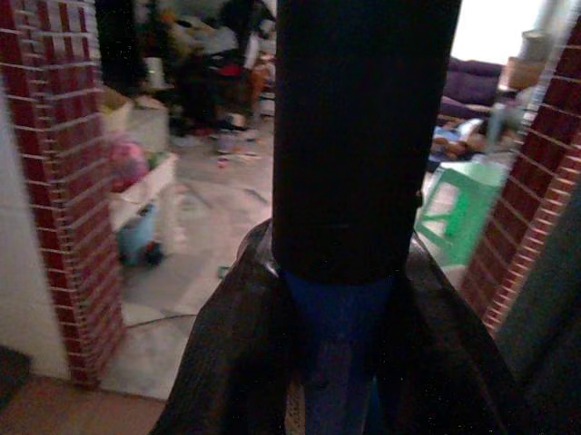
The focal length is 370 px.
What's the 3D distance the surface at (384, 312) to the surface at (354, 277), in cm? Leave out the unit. 1.2
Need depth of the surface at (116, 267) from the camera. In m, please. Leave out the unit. 0.933
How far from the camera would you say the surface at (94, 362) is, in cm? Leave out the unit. 88.4
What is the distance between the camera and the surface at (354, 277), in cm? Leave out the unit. 6.3
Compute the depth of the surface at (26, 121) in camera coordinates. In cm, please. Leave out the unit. 58.4
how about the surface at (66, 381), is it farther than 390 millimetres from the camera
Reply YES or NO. YES
